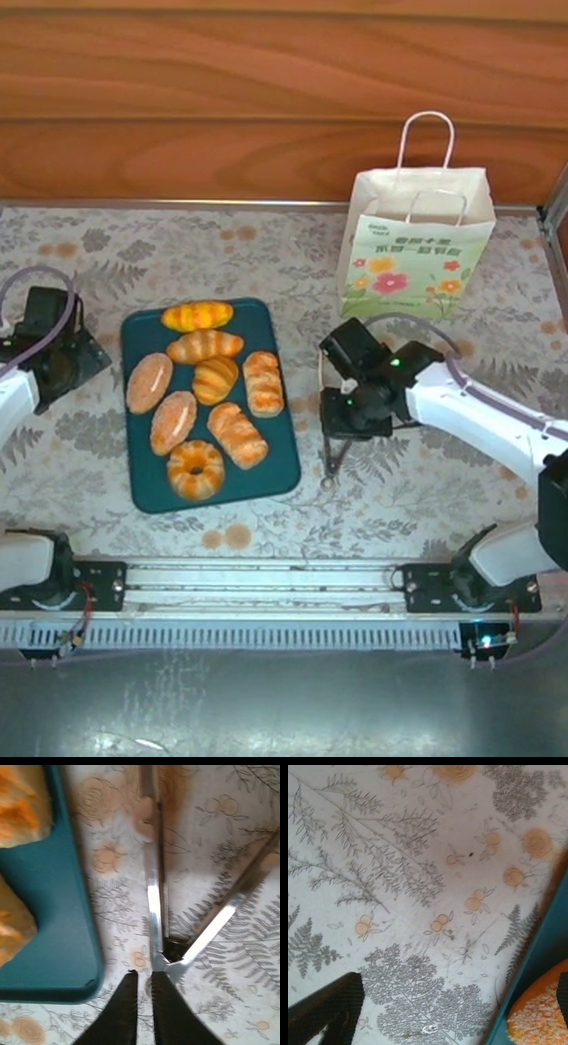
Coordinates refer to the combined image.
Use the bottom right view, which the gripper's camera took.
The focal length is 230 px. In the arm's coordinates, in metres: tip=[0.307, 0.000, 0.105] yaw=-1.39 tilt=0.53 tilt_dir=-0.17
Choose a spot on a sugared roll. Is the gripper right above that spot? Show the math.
Sugared roll: at (534, 1021)
Where the gripper would land: (437, 947)
Error right in the image: about 0.068 m
Error up in the image: about -0.052 m
Image right, in the arm's axes = (cos(yaw), sin(yaw)) = (cos(-1.39), sin(-1.39)) = (0.180, -0.984)
Image up, in the arm's axes = (-sin(yaw), cos(yaw)) = (0.984, 0.180)
Move = error right * image right + error up * image up = 0.068 * (0.180, -0.984) + (-0.052) * (0.984, 0.180) = (-0.039, -0.076) m
Target = tip + move = (0.307, 0.000) + (-0.039, -0.076) = (0.268, -0.076) m
Length of the move = sqrt((-0.039)^2 + (-0.076)^2) = 0.085 m
Lined up (within 0.02 m)? 0.085 >= 0.02, so no
